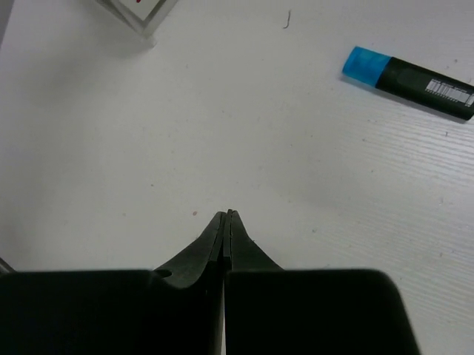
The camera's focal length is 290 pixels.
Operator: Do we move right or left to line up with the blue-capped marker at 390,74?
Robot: right
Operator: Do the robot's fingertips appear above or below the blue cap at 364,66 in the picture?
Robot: below
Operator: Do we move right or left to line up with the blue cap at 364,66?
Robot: right
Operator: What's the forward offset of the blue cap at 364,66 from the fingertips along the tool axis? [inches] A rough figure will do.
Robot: 6 inches
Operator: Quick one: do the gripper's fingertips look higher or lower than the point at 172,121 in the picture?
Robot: lower
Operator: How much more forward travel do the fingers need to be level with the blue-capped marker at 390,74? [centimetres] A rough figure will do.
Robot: 13 centimetres
